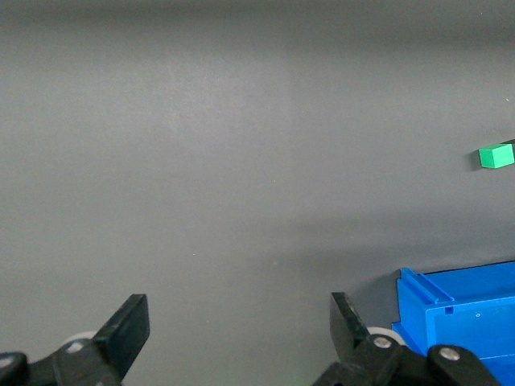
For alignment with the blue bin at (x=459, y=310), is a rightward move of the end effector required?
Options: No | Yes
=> Yes
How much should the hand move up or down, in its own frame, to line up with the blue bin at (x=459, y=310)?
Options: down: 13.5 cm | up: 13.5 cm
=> down: 13.5 cm
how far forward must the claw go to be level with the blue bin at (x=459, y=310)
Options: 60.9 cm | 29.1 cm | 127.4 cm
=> 29.1 cm
